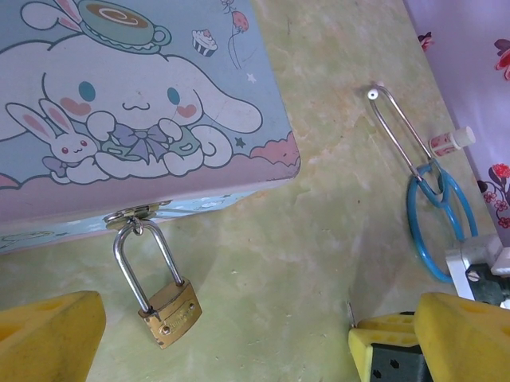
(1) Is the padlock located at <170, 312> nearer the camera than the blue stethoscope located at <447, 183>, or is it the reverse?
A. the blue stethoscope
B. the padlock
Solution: B
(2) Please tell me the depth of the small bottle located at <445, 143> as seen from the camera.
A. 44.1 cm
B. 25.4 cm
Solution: A
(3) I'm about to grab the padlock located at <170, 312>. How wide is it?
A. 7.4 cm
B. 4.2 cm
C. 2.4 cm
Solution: C
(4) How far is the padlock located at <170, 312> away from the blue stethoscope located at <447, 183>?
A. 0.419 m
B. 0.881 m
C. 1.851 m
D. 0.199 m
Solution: A
